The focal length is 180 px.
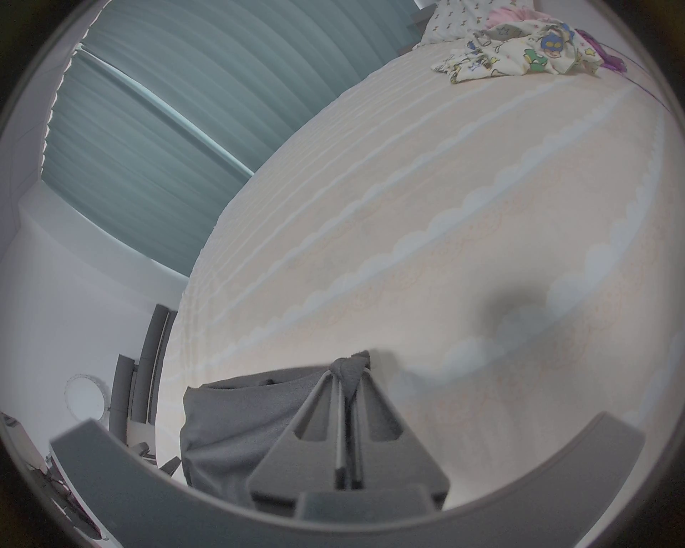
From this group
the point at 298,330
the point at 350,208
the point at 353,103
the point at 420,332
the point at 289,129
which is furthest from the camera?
the point at 289,129

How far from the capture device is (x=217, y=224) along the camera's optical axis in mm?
975

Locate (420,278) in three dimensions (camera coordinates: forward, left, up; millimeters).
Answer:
(103, -46, -2)

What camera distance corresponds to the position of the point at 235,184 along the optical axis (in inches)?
50.77

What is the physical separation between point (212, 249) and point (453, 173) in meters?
0.789

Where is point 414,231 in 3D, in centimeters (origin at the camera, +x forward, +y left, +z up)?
(12.0, -4.9, 2.9)

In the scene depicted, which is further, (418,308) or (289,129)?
(289,129)

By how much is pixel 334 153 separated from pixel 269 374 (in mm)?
326

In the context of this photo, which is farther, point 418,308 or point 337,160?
point 337,160

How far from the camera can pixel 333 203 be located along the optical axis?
201mm

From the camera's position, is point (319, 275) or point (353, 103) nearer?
point (319, 275)

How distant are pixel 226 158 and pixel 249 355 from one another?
5.092 feet

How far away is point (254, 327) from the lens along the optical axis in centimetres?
18.8

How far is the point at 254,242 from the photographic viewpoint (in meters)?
0.313

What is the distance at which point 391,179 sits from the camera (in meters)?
0.159

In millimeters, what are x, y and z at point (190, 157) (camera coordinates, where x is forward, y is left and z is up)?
(1007, 1154, 886)

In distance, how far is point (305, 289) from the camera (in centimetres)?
16.2

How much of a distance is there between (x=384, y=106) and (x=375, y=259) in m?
0.344

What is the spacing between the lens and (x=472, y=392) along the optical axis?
62 mm

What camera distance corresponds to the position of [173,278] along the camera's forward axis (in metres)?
1.677

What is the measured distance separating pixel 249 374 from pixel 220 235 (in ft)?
2.265

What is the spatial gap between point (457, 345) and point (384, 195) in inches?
5.12

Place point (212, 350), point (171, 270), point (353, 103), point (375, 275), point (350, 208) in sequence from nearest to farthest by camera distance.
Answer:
1. point (375, 275)
2. point (350, 208)
3. point (212, 350)
4. point (353, 103)
5. point (171, 270)
